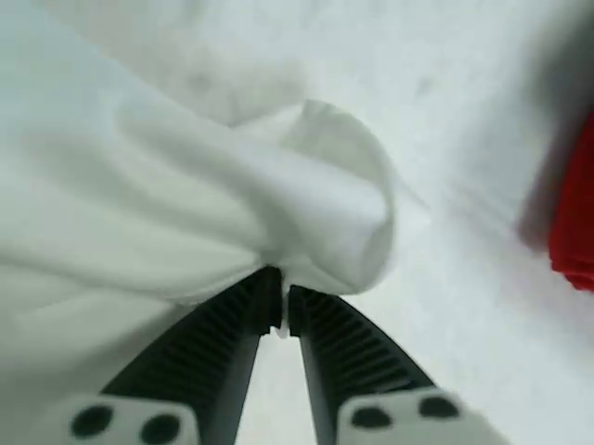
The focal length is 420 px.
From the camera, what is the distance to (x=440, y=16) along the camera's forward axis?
0.128m

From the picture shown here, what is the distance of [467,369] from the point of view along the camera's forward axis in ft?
0.476

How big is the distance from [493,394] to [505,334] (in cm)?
2.2

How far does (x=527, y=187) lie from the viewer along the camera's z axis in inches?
5.50

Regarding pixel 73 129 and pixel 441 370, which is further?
pixel 441 370

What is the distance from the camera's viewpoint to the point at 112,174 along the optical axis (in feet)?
0.402

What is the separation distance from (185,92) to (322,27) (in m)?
0.044

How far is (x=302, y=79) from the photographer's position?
0.412 feet

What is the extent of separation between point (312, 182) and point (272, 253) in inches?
1.09

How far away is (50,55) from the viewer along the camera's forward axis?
119mm

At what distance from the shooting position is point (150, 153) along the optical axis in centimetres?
12.4

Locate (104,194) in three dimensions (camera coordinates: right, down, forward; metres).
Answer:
(-0.055, -0.007, 0.124)

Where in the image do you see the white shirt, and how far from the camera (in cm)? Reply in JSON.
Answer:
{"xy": [186, 213], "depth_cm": 12.9}

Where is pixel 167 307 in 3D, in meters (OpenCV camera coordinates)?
(-0.039, 0.028, 0.133)

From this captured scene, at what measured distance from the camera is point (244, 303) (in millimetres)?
121

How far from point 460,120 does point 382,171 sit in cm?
3.0
